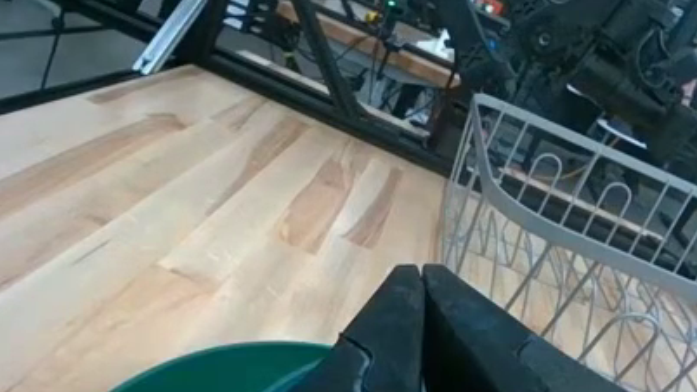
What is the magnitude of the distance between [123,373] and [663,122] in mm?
611

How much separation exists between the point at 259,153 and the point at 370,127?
0.693 ft

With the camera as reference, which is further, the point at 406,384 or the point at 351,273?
the point at 351,273

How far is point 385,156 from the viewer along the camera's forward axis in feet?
2.411

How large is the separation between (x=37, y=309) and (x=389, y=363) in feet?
0.936

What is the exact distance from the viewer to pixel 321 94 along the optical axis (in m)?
0.792

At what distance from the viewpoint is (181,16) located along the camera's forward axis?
2.329 ft

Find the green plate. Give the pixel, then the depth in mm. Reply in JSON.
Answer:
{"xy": [221, 380], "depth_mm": 261}

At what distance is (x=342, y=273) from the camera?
44.1 centimetres

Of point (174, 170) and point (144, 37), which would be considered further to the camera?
point (144, 37)

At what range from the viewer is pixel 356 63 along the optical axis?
2.051 meters

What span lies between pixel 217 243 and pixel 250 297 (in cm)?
6.1

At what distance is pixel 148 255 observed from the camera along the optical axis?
0.371 m

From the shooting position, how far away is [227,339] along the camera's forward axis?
0.330m

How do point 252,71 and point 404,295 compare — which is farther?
point 252,71

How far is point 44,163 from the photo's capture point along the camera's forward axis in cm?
42.1

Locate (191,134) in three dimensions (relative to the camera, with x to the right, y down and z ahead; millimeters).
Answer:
(-154, -61, 567)

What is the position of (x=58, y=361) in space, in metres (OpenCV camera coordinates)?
(-0.137, 0.078, 0.274)
